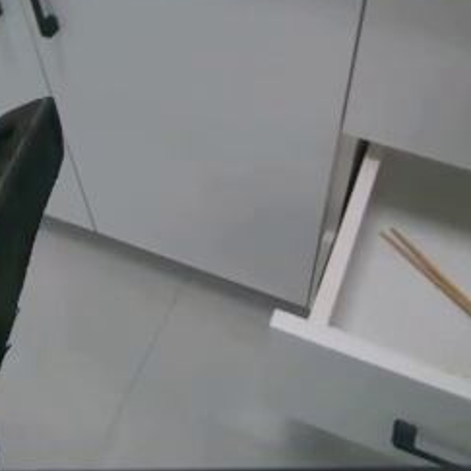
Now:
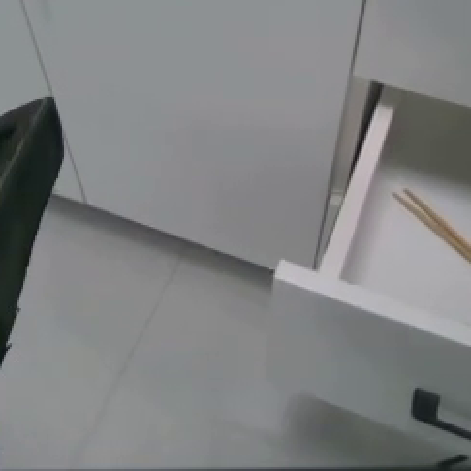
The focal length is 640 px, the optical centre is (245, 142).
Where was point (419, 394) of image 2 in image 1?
[399, 425]
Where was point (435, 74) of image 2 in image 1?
[415, 135]
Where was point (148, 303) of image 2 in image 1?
[153, 324]
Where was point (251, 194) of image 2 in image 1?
[249, 229]
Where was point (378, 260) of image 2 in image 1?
[366, 297]
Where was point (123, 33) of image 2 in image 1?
[132, 89]
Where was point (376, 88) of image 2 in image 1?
[363, 144]
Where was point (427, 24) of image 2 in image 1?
[407, 94]
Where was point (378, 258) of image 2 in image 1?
[366, 295]
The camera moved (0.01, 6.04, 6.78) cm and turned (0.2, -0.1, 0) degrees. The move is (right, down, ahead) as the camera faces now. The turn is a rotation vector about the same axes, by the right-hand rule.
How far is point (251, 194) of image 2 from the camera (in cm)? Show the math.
Same point in image 1: (249, 229)
Lens distortion: small
Without the rotation = (249, 229) rotated by (-0.2, 0.1, 0) degrees = (250, 231)
Shift in y = 231 - 194 = 37 px
Pixels from centre = 231 - 142 = 89 px
Depth = (focal length · move down - pixels from centre · move ahead) / shift = (640 · 6.04 - 89 · 6.78) / 37 = (3865.6 - 603.42) / 37 = 3262.18 / 37 = 88.2 cm
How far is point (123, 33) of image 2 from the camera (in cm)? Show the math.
Same point in image 1: (132, 89)
Lens distortion: small
Without the rotation = (132, 89) rotated by (-0.2, 0.1, 0) degrees = (133, 91)
Shift in y = 91 - 33 = 58 px
Pixels from centre = 91 - 142 = -51 px
Depth = (focal length · move down - pixels from centre · move ahead) / shift = (640 · 6.04 - (-51) · 6.78) / 58 = (3865.6 - (-345.78)) / 58 = 4211.38 / 58 = 72.6 cm
